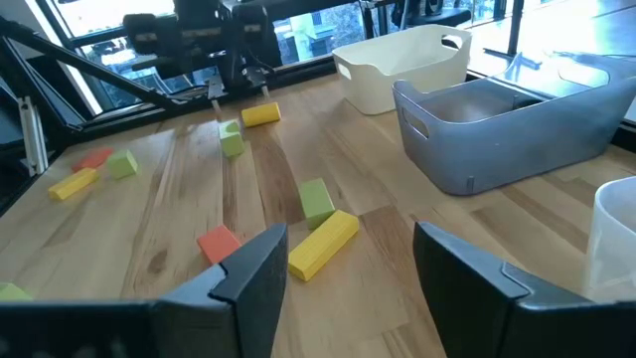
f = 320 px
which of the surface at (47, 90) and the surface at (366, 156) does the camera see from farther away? surface at (47, 90)
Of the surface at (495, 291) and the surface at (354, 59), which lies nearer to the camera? surface at (495, 291)
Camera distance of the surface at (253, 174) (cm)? 42.2
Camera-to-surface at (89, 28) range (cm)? 285.2
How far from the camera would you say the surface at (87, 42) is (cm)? 295.2
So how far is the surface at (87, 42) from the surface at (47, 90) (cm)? 304.6
